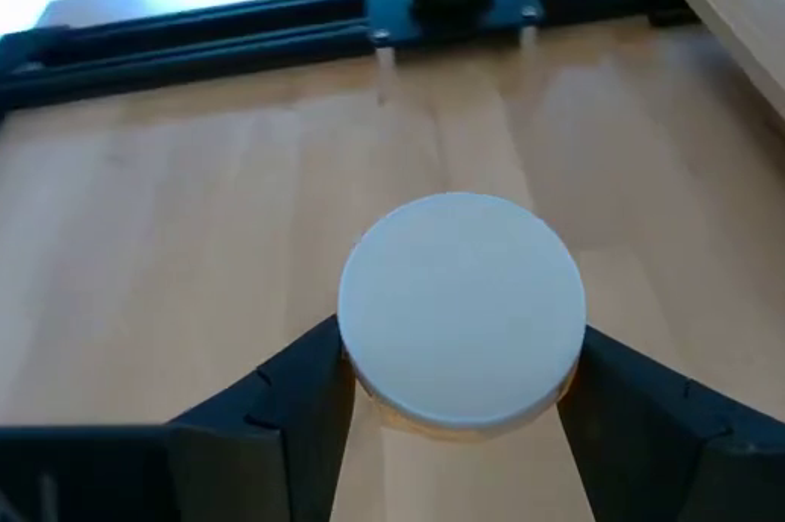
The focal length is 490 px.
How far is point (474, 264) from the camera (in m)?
0.091
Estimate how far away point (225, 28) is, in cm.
40.8
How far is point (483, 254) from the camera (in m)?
0.092
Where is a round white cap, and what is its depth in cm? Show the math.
Location: (462, 295)
Opposite edges: (339, 311), (585, 311)
Size in pixels = 585 − 339 = 246 px
Actual size ≈ 4.4 cm
Depth = focal length × actual size / size in pixels = 490 × 4.4 / 246 = 8.8 cm
